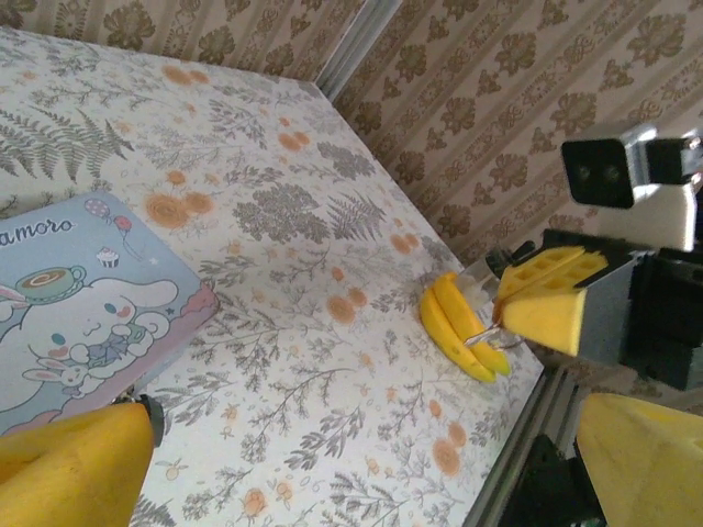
Identify whichever of pixel <383, 361> and pixel <604, 493> lies farther from the camera. -> Pixel <383, 361>
Say the depth of pixel <669, 75>. -> Approximately 605 mm
distance camera pixel <190, 470> -> Approximately 310 mm
i need the depth for pixel <269, 435> -> Approximately 363 mm
What's the camera's distance to pixel <550, 68>? -> Approximately 685 mm
Estimate the true distance between pixel <66, 19> and pixel <269, 435>. -> Approximately 536 mm
Where along the depth axis is pixel <66, 19>, counting from the camera? -> Approximately 507 mm
